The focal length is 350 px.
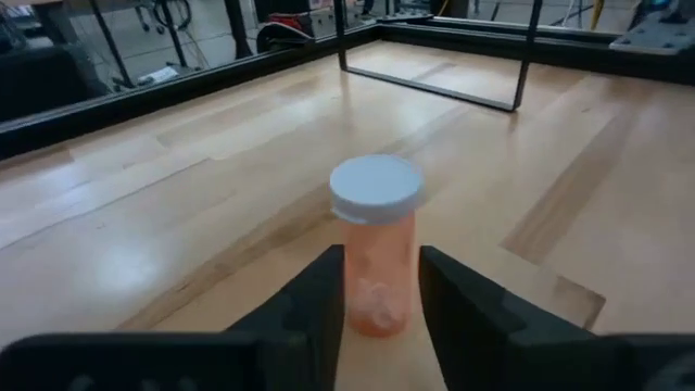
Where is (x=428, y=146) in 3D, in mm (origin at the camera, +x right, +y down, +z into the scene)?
(53, -36, 239)

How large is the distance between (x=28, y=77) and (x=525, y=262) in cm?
211.2

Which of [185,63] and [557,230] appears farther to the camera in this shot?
[185,63]

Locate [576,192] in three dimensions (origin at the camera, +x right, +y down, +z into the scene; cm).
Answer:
(12.0, -0.3, 18.6)

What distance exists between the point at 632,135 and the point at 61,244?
0.348 m

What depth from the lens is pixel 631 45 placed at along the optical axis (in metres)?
0.311

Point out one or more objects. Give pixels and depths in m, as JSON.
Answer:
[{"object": "grained wooden table", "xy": [163, 227], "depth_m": 0.187}, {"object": "translucent pink cylindrical bottle", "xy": [376, 261], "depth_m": 0.098}]

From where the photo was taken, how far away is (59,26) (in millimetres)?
2228

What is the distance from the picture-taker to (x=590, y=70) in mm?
333

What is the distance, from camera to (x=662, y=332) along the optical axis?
0.120 metres

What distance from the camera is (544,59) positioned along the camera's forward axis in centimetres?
35.7

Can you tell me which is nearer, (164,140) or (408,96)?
(164,140)

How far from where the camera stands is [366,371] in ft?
0.382

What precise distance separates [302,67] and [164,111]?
0.159m

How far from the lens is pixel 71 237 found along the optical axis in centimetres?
18.5

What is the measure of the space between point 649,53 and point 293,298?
383mm

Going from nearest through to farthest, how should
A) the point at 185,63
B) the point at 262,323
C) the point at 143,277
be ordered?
the point at 262,323 → the point at 143,277 → the point at 185,63

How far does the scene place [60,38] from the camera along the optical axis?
7.399ft
